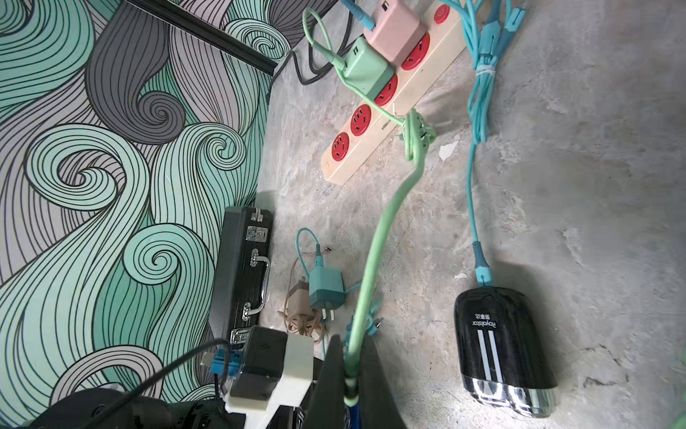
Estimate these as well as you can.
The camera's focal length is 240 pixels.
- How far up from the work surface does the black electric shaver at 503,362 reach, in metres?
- about 0.031 metres
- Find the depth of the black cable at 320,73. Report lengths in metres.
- about 0.459 metres
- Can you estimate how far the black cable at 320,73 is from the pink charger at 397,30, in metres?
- about 0.269 metres
